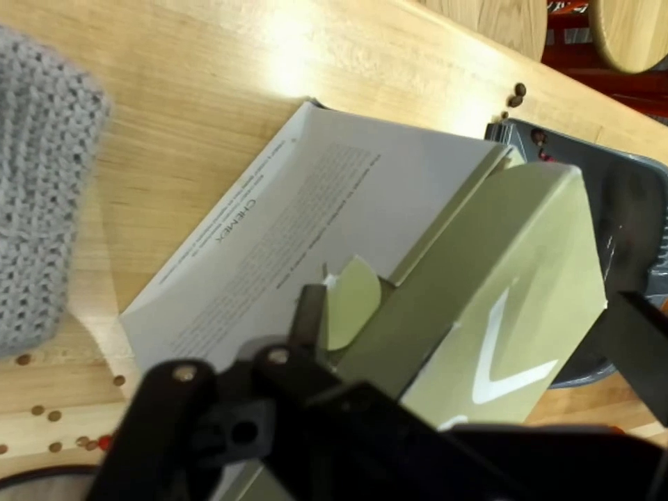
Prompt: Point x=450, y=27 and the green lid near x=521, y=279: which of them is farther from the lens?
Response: point x=450, y=27

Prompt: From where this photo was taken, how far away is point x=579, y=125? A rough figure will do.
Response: 17 inches

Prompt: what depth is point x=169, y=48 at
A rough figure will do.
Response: 10 inches

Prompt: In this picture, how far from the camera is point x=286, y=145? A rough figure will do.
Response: 11 inches

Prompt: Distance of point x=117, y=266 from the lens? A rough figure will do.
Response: 11 inches

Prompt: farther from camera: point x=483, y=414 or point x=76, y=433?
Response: point x=76, y=433

